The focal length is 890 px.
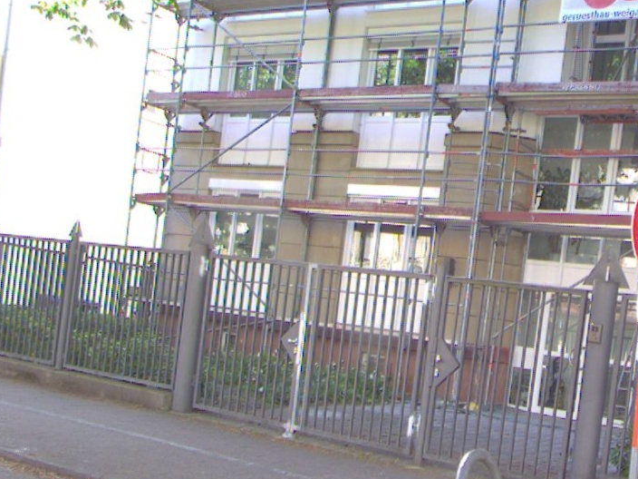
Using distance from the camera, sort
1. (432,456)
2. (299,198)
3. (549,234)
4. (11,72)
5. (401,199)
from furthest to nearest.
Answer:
(11,72), (299,198), (401,199), (549,234), (432,456)

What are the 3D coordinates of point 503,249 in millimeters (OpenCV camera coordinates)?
(3312, 152, 15776)

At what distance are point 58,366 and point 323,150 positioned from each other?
7284mm

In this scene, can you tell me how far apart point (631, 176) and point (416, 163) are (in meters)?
4.05

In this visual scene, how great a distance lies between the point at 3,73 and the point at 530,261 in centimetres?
1653

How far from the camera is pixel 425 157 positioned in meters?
15.4

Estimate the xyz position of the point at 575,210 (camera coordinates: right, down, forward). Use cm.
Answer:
(454, -54, 1546)

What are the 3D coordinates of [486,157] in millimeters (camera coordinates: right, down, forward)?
(2761, -1304, 14672)

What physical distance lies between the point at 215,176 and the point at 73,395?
8.32 meters

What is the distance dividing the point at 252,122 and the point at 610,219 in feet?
30.0

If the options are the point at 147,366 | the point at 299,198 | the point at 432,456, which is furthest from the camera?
the point at 299,198

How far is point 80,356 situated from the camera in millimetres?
13529

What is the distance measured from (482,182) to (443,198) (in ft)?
4.64

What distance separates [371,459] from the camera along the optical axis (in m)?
9.47

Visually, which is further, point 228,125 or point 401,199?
point 228,125

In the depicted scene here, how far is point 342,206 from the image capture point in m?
16.5

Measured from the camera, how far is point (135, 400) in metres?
11.9

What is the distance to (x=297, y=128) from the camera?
18.8 meters

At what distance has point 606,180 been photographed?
14985mm

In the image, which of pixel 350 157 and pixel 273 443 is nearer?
pixel 273 443

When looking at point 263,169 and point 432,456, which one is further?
point 263,169

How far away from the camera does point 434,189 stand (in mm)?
16551

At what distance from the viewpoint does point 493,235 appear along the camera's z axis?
1510 cm
